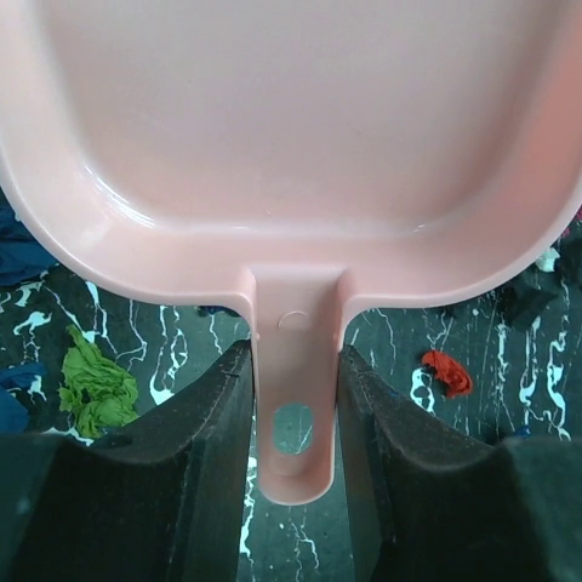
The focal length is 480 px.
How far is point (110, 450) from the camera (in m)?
0.063
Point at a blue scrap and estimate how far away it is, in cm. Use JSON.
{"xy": [7, 257], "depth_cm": 29.1}
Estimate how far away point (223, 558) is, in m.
0.083
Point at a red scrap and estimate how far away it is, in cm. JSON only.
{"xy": [449, 370], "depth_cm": 42.0}
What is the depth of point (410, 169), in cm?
13.1
